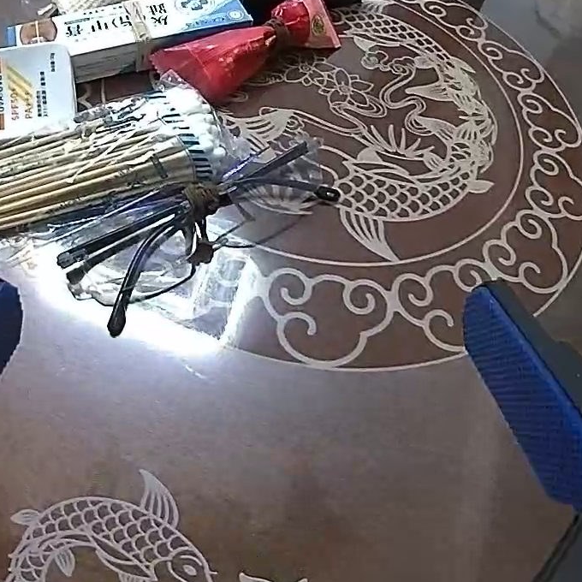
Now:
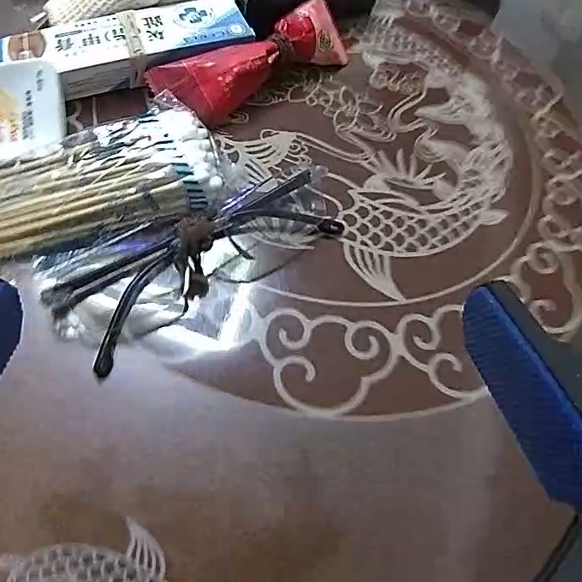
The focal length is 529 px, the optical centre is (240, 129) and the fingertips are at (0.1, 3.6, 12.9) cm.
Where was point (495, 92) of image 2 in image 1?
[482, 72]
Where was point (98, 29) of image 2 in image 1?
[106, 16]
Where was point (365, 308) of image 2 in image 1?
[361, 267]
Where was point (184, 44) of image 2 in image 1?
[186, 29]
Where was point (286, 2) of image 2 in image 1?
out of view
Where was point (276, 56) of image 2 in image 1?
[273, 40]
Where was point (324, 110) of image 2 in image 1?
[319, 89]
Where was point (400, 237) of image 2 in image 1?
[393, 203]
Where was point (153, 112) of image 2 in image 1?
[160, 90]
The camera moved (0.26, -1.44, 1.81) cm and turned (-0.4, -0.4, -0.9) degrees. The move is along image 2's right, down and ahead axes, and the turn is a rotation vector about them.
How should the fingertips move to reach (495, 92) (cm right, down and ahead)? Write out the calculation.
In image 1: (482, 72)
Lens distortion: significant, but it mostly cancels in the depth
Corrected for the turn = (482, 72) rotated by (0.4, 0.4, 0.9) degrees = (488, 72)
Parallax in y = 72 - 92 = -20 px
Pixels from centre = 72 - 129 = -57 px
Depth = (focal length * move down - pixels from centre * move ahead) / parallax = (529 * (-1.44) - (-57) * 1.81) / (-20) = (-761.76 - (-103.17)) / (-20) = -658.59 / (-20) = 32.9 cm
Right of the camera: about 17.3 cm
Down from the camera: about -2.6 cm
Offset = (right, down, depth) - fingertips = (17.3, -2.6, 32.9) - (0.1, 3.6, 12.9) = (17.2, -6.2, 20.0) cm
If I closed now, would that point be between the fingertips? no
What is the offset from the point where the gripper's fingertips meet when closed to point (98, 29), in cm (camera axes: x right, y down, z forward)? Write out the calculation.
In image 1: (106, 16)
Lens distortion: small
Corrected for the turn = (106, 16) rotated by (0.4, 0.4, 0.9) degrees = (112, 10)
Parallax in y = 10 - 29 = -19 px
Pixels from centre = 10 - 129 = -119 px
Depth = (focal length * move down - pixels from centre * move ahead) / parallax = (529 * (-1.44) - (-119) * 1.81) / (-19) = (-761.76 - (-215.39)) / (-19) = -546.37 / (-19) = 28.8 cm
Right of the camera: about -8.0 cm
Down from the camera: about -5.7 cm
Offset = (right, down, depth) - fingertips = (-8.0, -5.7, 28.8) - (0.1, 3.6, 12.9) = (-8.1, -9.3, 15.9) cm
If I closed now, would that point be between the fingertips? no
